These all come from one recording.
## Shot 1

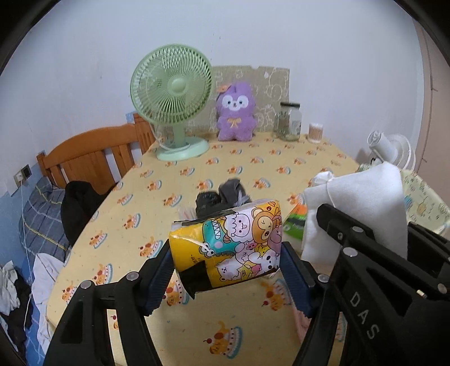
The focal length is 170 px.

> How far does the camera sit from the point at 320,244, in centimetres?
Roughly 11.8 centimetres
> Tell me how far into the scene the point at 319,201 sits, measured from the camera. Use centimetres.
Roughly 12.7 centimetres
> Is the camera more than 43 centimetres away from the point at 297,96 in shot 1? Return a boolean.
True
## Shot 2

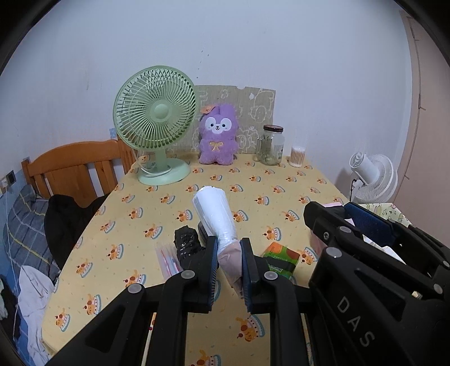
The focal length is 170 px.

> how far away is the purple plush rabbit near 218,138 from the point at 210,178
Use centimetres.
Roughly 15.0 centimetres
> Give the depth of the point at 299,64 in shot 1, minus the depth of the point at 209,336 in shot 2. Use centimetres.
33.3 centimetres
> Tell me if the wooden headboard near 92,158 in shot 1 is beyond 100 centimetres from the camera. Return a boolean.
False
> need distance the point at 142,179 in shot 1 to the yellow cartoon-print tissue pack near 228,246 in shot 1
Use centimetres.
Roughly 38.1 centimetres
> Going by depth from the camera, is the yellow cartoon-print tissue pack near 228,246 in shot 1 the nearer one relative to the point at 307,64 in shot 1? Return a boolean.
True
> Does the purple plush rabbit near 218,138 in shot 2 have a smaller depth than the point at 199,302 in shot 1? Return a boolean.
False
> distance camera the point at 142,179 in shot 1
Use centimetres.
Roughly 40.4 centimetres
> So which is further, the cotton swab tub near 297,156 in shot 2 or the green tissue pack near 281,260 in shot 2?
The cotton swab tub
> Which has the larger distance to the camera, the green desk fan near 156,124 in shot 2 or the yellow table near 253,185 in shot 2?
The yellow table
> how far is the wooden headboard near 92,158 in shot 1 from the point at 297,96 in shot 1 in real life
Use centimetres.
Roughly 99.5 centimetres
